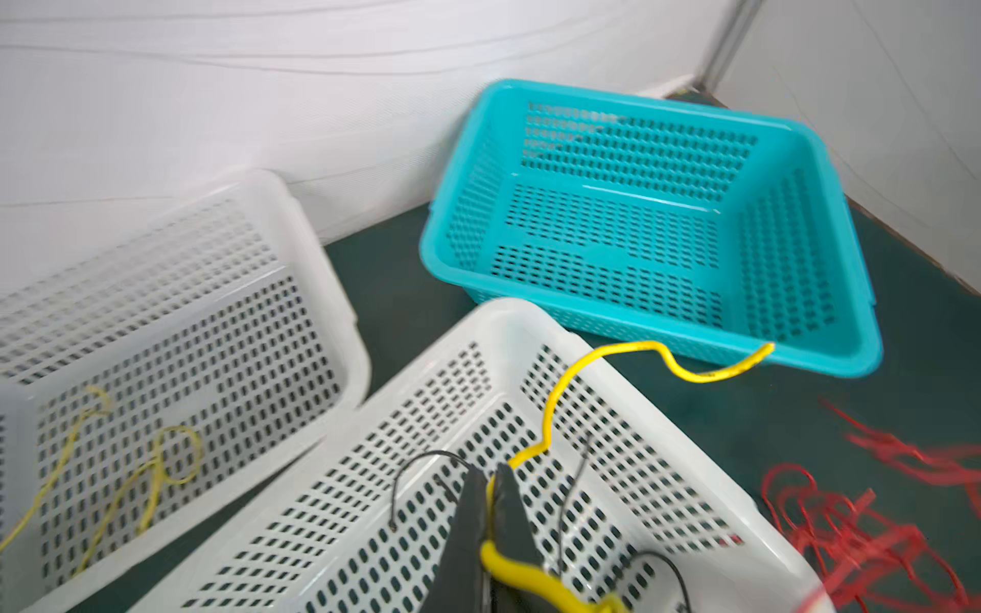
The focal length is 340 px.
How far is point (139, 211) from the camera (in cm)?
30.5
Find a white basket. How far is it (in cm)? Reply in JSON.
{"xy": [202, 320], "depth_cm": 37.4}
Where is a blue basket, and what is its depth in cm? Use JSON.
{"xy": [659, 218], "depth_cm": 43.3}
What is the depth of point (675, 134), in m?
0.39
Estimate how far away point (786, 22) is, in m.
0.48
